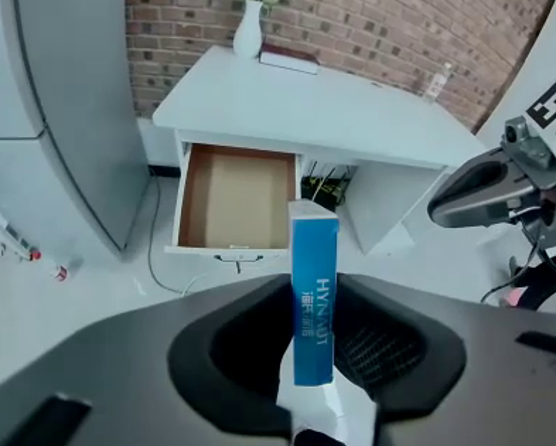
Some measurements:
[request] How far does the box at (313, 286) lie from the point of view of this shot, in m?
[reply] 0.116
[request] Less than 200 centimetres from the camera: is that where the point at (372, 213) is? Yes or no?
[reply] yes
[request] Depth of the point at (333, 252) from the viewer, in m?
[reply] 0.113
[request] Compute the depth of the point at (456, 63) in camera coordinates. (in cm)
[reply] 75.9
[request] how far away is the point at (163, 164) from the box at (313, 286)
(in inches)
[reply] 54.2
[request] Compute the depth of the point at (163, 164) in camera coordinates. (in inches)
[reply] 48.3
